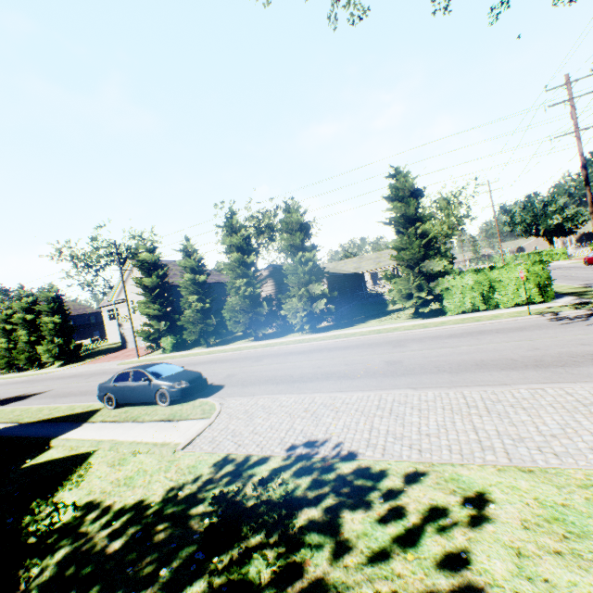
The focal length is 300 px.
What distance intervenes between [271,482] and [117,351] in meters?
41.4

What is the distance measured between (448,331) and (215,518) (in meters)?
14.2

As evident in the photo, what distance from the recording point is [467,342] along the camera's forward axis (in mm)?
12695

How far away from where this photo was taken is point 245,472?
6254mm

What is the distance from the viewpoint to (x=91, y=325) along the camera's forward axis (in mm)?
71125

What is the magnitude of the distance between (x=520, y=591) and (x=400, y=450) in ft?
9.27

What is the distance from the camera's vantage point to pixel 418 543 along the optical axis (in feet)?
12.6

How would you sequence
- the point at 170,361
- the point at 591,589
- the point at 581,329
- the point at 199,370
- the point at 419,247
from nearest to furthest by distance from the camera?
1. the point at 591,589
2. the point at 581,329
3. the point at 199,370
4. the point at 419,247
5. the point at 170,361

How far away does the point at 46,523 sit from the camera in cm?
549

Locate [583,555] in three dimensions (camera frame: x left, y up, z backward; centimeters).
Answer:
(-320, -289, -331)

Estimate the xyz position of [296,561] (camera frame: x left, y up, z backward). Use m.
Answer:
(-0.01, -3.52, -3.94)

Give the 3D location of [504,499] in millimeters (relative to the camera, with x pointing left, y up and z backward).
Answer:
(-2990, -2923, -4262)

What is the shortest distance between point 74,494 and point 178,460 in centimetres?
223

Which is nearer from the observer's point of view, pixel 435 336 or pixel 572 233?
pixel 435 336

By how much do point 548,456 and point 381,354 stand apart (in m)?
8.57

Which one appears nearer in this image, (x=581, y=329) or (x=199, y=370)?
(x=581, y=329)

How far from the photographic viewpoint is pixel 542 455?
4.99 m

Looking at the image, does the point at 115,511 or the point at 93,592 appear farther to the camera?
the point at 115,511

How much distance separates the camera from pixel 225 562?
13.5 feet

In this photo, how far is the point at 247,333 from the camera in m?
31.8

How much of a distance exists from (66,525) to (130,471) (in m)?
1.65

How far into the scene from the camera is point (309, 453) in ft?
21.2

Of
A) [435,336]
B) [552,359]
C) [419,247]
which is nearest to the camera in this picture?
[552,359]
